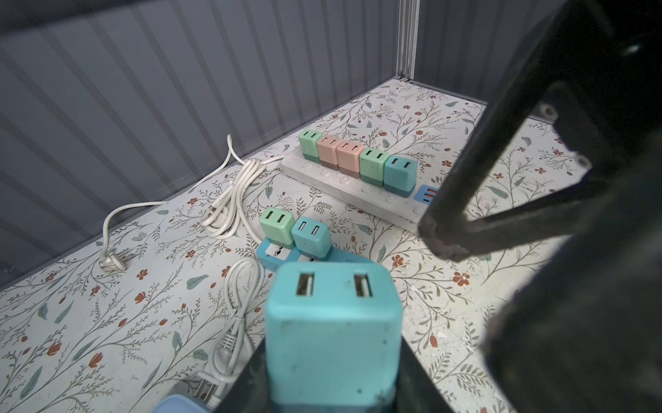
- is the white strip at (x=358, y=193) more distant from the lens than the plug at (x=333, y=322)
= yes
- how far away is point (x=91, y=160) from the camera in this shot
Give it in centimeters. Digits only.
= 40.8
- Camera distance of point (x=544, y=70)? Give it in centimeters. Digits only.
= 6.9
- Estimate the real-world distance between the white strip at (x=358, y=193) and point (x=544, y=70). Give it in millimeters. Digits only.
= 293
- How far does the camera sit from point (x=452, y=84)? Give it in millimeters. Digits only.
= 640
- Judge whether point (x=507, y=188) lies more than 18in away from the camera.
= no
